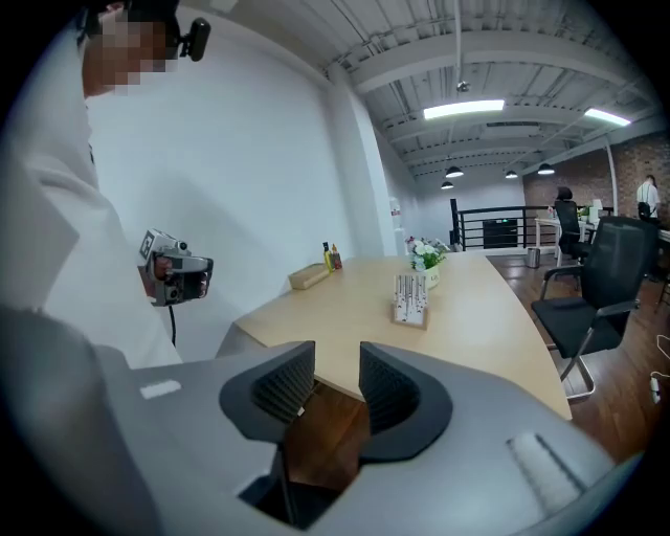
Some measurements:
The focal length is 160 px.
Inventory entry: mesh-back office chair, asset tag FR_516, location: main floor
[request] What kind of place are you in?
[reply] An office-like room
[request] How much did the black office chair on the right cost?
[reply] Can't tell from the photo
[request] please estimate depth for the card stand @ x=410, y=300
Reply in plain English.
[reply] The card stand @ x=410, y=300 sits about 40.5 cm away.
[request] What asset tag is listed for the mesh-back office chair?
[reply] FR_516
[request] Let me check the distance from the card stand @ x=410, y=300 to the surface at x=255, y=327. Reply in plain English.
[reply] I'd say 54.0 cm.
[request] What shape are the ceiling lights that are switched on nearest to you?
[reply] Long and rectangular
[request] Quick sanity check: the surface at x=369, y=264 more than 66 cm out from the camera?
[reply] Yes
